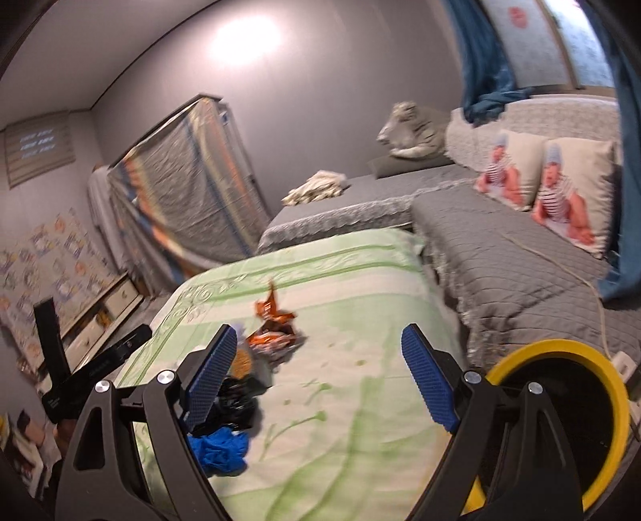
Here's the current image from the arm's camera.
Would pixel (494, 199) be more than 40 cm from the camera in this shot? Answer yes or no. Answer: Yes
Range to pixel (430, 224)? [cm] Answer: 97.2 cm
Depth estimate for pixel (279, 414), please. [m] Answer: 0.272 m
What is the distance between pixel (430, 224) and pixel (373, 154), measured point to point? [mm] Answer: 1397 mm
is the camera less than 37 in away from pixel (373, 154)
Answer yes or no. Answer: No
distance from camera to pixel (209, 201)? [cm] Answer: 192.4 cm
